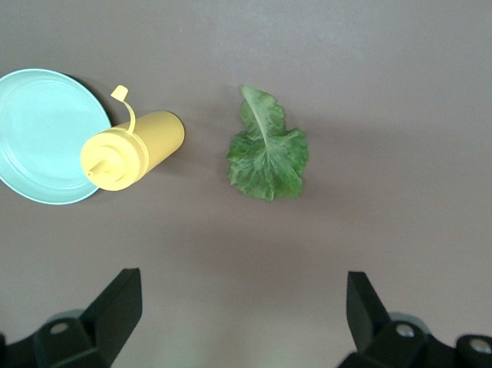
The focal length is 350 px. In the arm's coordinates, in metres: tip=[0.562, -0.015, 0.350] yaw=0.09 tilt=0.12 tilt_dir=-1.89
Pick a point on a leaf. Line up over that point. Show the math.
Leaf: at (266, 157)
Going straight down, the gripper lands at: (271, 142)
Gap right in the image ≈ -0.006 m
Gap up in the image ≈ -0.024 m
Image right, in the arm's axes = (cos(yaw), sin(yaw)) = (cos(0.09), sin(0.09)) = (0.996, 0.090)
Image up, in the arm's axes = (-sin(yaw), cos(yaw)) = (-0.090, 0.996)
Move = gap right × image right + gap up × image up = -0.006 × (0.996, 0.090) + (-0.024) × (-0.090, 0.996) = (-0.004, -0.024) m
New position = tip + move = (0.562, -0.015) + (-0.004, -0.024) = (0.558, -0.039) m
Distance to move = √((-0.004)² + (-0.024)²) = 0.024 m
Lined up to begin with (within 0.02 m)? 0.024 ≥ 0.02, so no
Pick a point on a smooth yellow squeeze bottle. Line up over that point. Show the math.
Smooth yellow squeeze bottle: at (120, 155)
Going straight down, the gripper lands at: (271, 142)
Gap right in the image ≈ -0.144 m
Gap up in the image ≈ 0.017 m, after correcting for the viewing angle (in raw pixels, the point is below the landing spot)
Image right, in the arm's axes = (cos(yaw), sin(yaw)) = (cos(0.09), sin(0.09)) = (0.996, 0.090)
Image up, in the arm's axes = (-sin(yaw), cos(yaw)) = (-0.090, 0.996)
Move = gap right × image right + gap up × image up = -0.144 × (0.996, 0.090) + 0.017 × (-0.090, 0.996) = (-0.145, 0.004) m
New position = tip + move = (0.562, -0.015) + (-0.145, 0.004) = (0.417, -0.011) m
Distance to move = √((-0.145)² + 0.004²) = 0.145 m
Lined up to begin with (within 0.02 m)? 0.145 ≥ 0.02, so no
